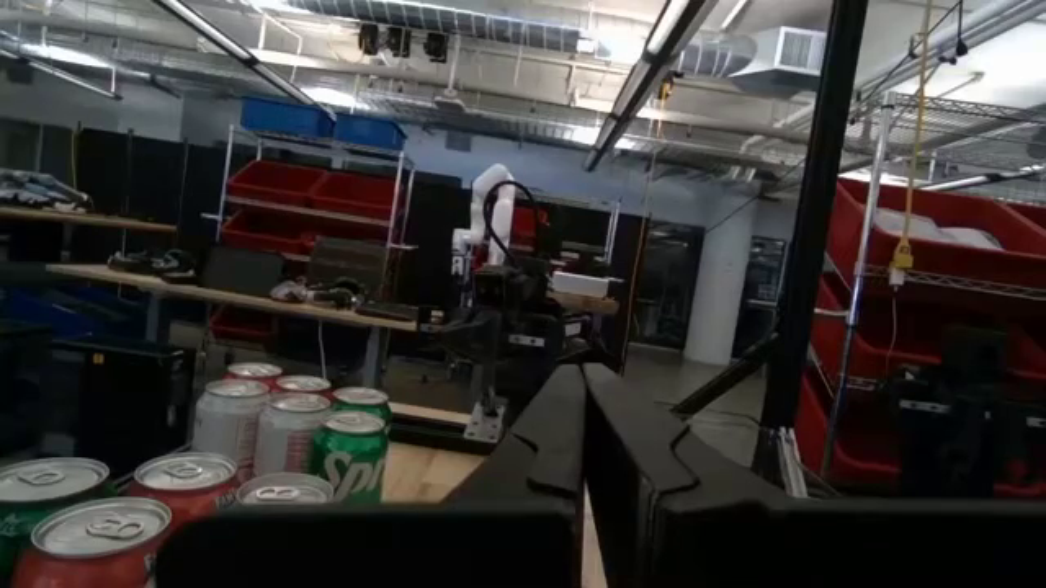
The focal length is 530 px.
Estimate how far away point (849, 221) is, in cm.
169.9
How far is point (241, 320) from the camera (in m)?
3.422
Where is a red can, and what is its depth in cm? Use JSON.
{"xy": [100, 538], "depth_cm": 25.3}
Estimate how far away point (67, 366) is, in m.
2.215
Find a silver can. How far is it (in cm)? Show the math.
Location: (234, 399)
Opposite edges: (195, 419), (256, 432)
Size in pixels = √((256 - 195)² + (432 - 419)²) = 62 px
Actual size ≈ 5.6 cm
Distance = focal length · actual size / size in pixels = 530 · 5.6 / 62 = 47.9 cm
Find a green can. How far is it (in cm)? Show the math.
Location: (350, 441)
Opposite edges: (313, 452), (384, 462)
Size in pixels = √((384 - 313)² + (462 - 452)²) = 72 px
Actual size ≈ 6.0 cm
Distance = focal length · actual size / size in pixels = 530 · 6.0 / 72 = 44.2 cm
